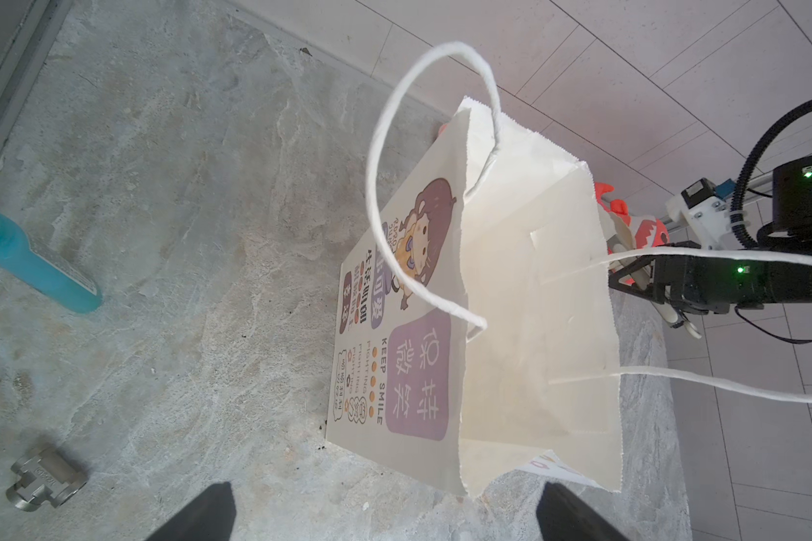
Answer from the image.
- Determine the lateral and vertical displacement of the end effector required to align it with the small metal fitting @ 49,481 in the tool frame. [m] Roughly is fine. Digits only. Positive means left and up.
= 0.27, -0.14
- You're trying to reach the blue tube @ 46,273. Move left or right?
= left
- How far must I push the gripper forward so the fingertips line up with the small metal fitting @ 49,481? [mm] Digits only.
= 120
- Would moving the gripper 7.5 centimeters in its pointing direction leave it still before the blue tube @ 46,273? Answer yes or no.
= Yes.
